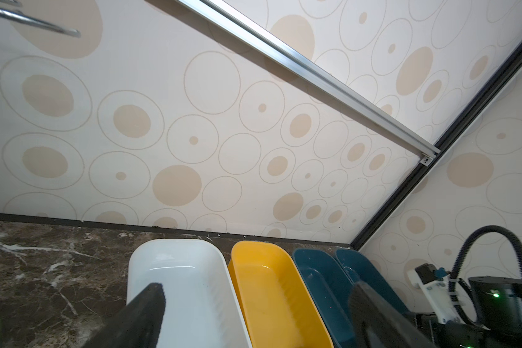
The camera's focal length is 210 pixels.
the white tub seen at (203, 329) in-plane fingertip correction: 3 in to the left and 11 in down
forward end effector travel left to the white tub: 5 in
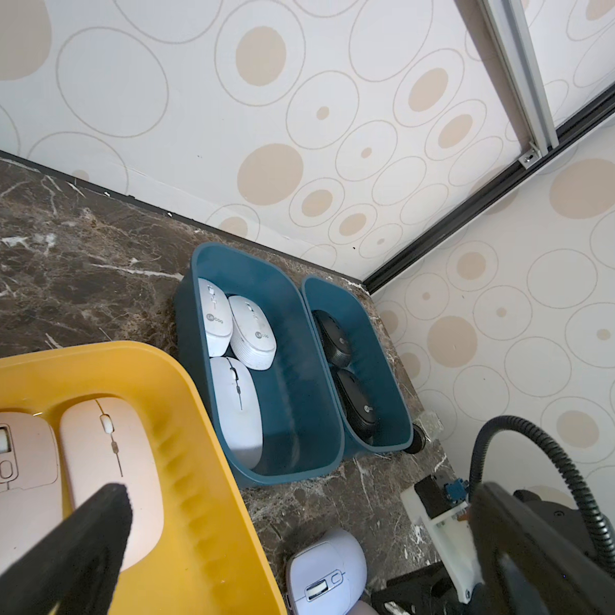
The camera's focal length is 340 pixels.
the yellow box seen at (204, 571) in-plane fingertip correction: 3 in to the left and 8 in down
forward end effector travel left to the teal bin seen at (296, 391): 11 in
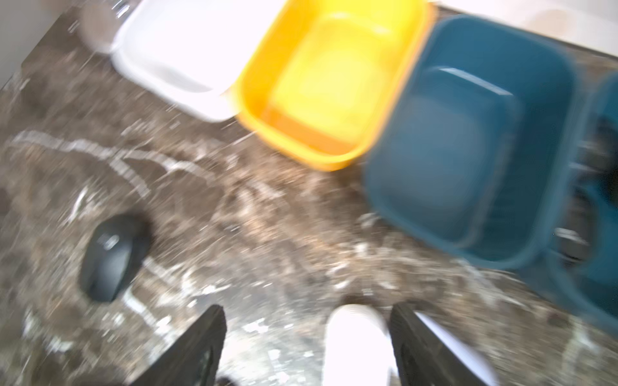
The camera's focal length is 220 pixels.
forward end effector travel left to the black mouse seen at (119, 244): 5 in
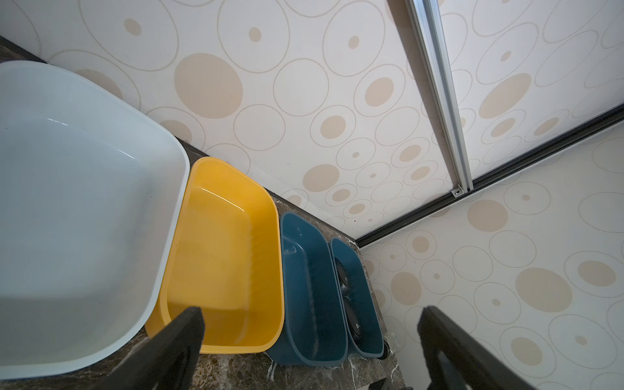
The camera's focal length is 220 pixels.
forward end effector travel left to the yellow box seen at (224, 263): 8 in
